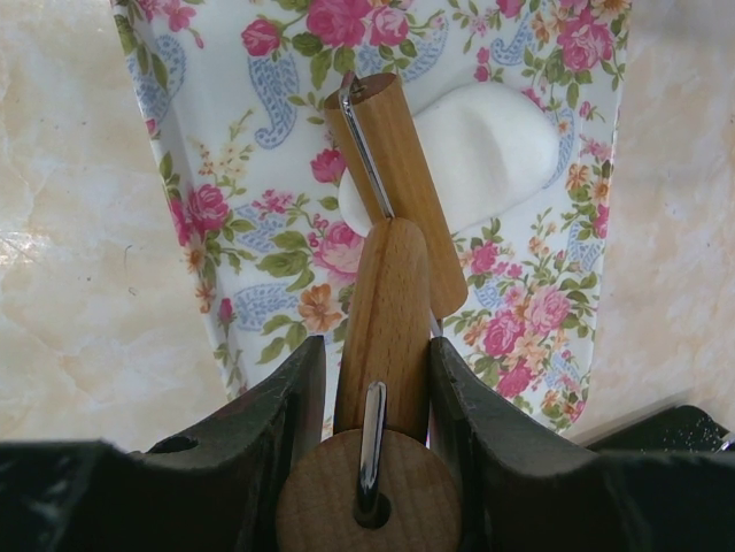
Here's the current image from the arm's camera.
From the lens, the wooden roller located at (388, 298) is about 140mm away.
From the lens, the spot at pixel (105, 405) is about 216mm away.
From the lens, the spot at pixel (493, 375) is about 299mm away.
From the lens, the spot at pixel (318, 245) is about 221mm away.
From the lens, the spot at pixel (175, 245) is about 201mm away.
From the lens, the spot at pixel (706, 145) is about 300mm away.
